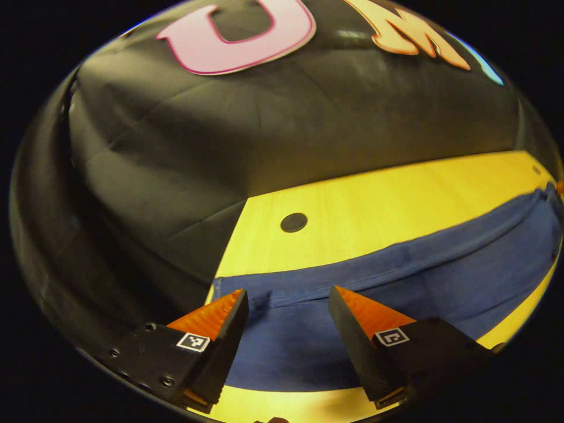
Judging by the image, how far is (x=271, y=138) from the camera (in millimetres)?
348

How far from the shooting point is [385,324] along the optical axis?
74mm

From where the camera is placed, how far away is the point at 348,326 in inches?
3.50

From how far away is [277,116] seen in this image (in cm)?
31.3

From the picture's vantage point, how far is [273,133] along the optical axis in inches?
13.35

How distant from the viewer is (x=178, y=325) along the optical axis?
76 millimetres

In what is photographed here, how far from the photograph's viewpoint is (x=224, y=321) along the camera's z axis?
0.292 ft

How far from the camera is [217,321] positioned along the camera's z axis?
0.288 feet
